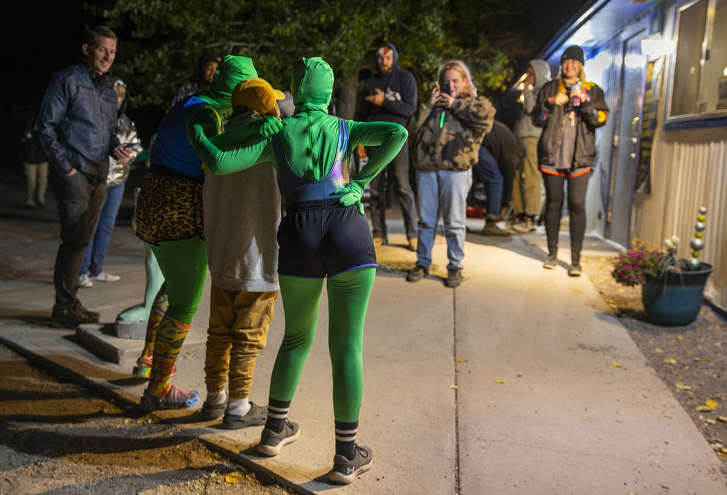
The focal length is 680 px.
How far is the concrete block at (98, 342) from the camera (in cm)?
465.0
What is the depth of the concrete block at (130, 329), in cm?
461.3
